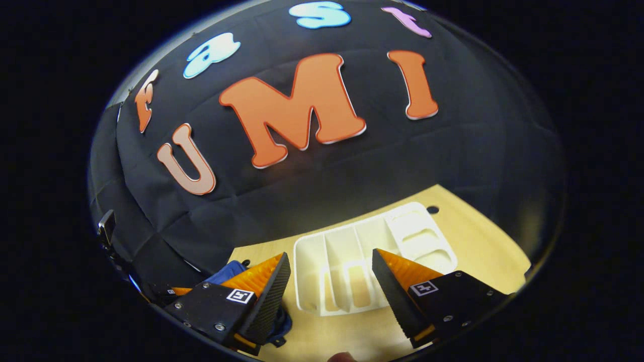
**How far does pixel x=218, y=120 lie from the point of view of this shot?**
0.357 metres

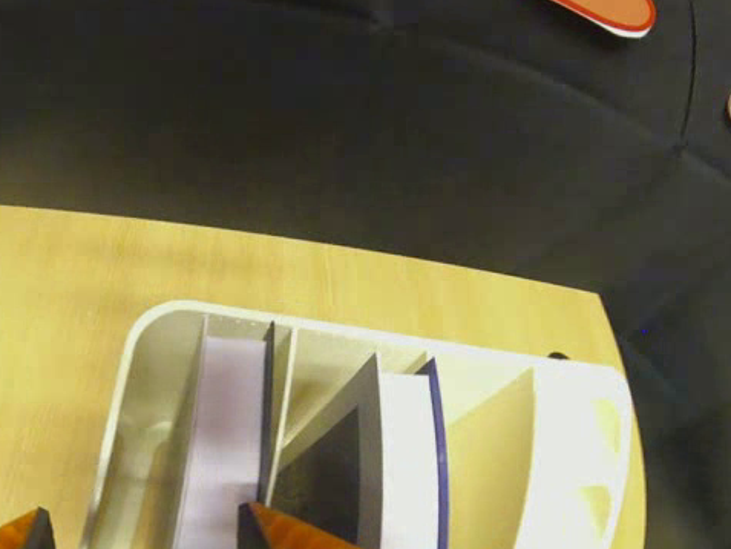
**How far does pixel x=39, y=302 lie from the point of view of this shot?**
0.384 metres

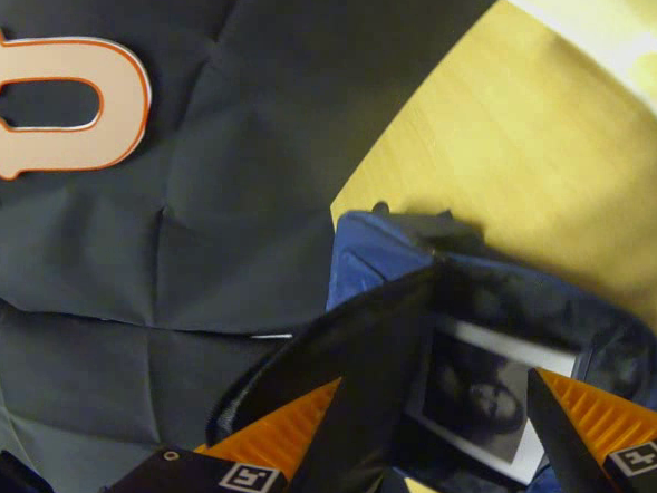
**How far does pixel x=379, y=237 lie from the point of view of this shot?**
0.347 metres

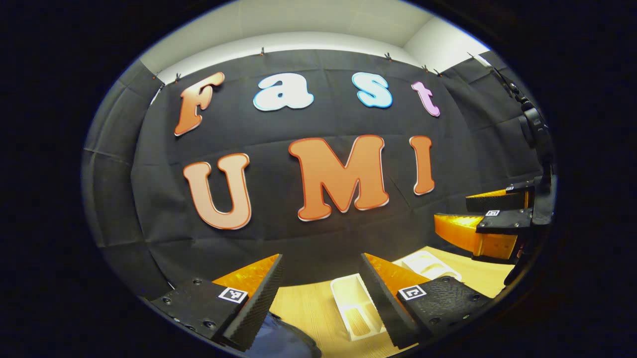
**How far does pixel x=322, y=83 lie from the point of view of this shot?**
0.562 metres

